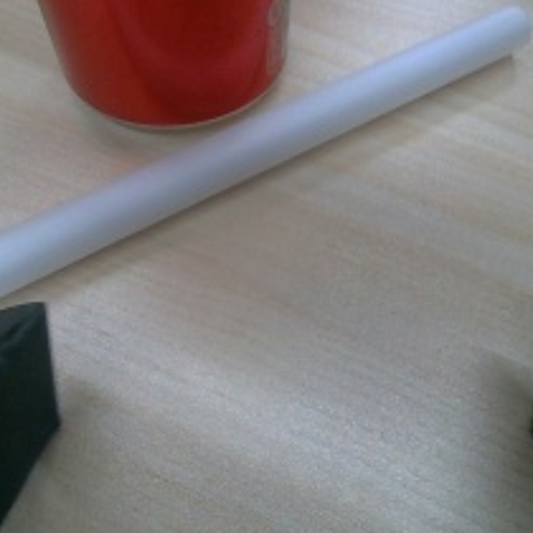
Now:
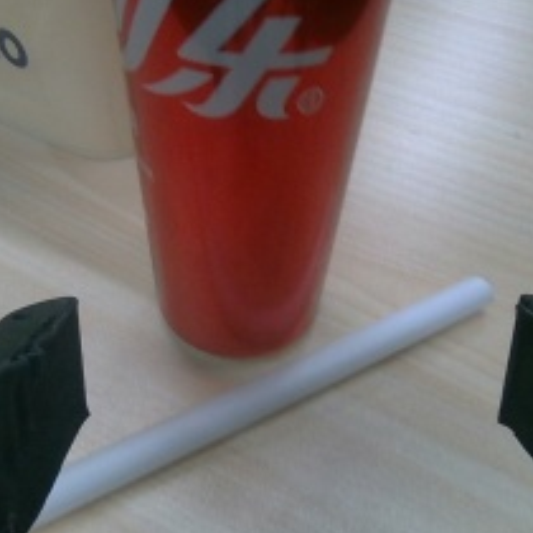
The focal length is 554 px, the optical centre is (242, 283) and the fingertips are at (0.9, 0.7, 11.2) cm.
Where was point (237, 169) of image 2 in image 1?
out of view
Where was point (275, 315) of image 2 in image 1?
[218, 70]
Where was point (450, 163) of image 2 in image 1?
out of view
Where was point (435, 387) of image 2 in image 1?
[451, 152]
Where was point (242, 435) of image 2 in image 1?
[178, 222]
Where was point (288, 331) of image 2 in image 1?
[239, 88]
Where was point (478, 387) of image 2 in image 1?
[511, 149]
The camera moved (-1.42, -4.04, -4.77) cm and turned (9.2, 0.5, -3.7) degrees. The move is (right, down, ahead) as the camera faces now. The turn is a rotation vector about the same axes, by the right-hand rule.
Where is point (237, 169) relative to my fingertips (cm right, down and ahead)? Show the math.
Same point in image 1: out of view, so can't triangulate
Estimated depth ≈ 11.7 cm
Right of the camera = (x − centre x) × depth / focal length = (237 − 242) × 11.7 / 554 = -0.1 cm
Down from the camera = (y − centre y) × depth / focal length = (169 − 283) × 11.7 / 554 = -2.4 cm
From the fingertips = (right, down, depth) − fingertips = (-0.1, -2.4, 11.7) − (0.9, 0.7, 11.2) = (-1.0, -3.1, 0.5) cm
Between the fingers? no
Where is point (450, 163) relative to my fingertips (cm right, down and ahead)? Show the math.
Same point in image 1: out of view, so can't triangulate
Estimated depth ≈ 24.9 cm
Right of the camera = (x − centre x) × depth / focal length = (450 − 242) × 24.9 / 554 = 9.3 cm
Down from the camera = (y − centre y) × depth / focal length = (163 − 283) × 24.9 / 554 = -5.4 cm
From the fingertips = (right, down, depth) − fingertips = (9.3, -5.4, 24.9) − (0.9, 0.7, 11.2) = (8.4, -6.1, 13.7) cm
Between the fingers? no
